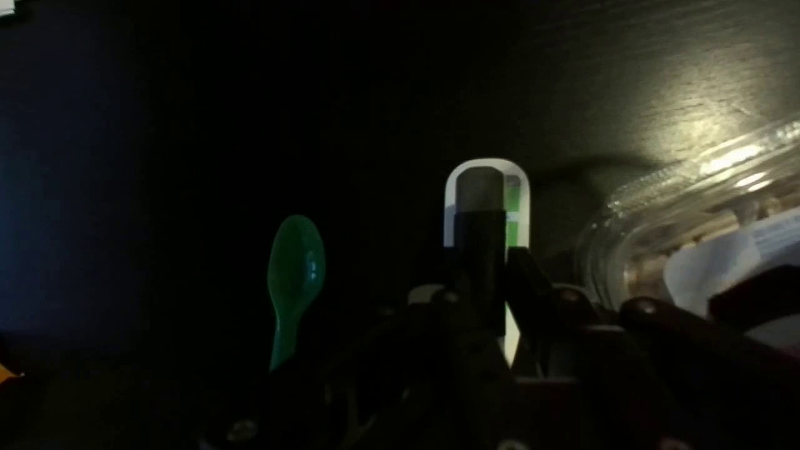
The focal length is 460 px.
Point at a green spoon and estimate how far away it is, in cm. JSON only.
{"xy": [295, 269], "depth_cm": 24.7}
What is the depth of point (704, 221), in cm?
16.9
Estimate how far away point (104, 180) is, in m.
0.292
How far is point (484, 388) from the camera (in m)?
0.083
